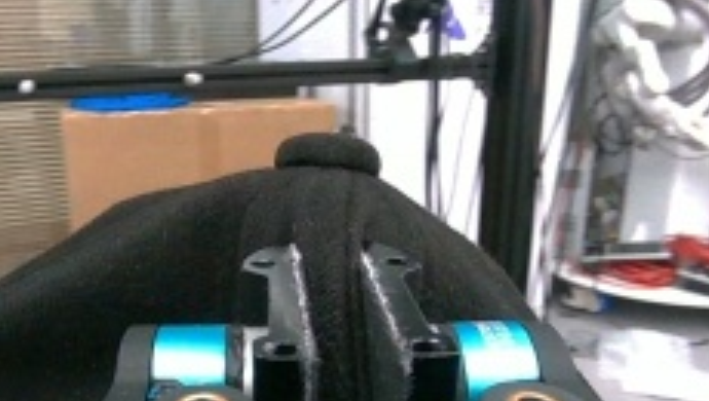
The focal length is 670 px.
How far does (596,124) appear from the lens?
3.08 metres

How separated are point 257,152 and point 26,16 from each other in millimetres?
792

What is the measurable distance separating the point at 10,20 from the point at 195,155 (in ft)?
2.31

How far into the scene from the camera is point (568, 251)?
9.550 ft

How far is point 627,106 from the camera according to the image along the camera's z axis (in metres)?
2.73

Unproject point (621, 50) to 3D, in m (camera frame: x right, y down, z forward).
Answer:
(0.928, -0.521, 2.600)

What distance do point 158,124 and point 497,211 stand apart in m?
0.87

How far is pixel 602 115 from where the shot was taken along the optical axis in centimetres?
304.0

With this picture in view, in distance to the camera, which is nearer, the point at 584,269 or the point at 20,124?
the point at 20,124

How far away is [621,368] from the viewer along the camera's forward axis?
2.32 metres

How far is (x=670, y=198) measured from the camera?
2882 mm

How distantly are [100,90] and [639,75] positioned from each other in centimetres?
213.0

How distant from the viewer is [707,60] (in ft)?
8.82

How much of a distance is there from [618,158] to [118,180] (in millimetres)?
2187

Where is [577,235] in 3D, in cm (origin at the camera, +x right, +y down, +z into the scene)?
(90.5, 15.6, 292.6)

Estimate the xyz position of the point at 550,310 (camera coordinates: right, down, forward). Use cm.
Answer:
(77.7, 45.0, 282.2)

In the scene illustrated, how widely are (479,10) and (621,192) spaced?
6.245 ft

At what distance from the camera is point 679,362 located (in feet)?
7.77

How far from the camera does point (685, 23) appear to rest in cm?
266.8
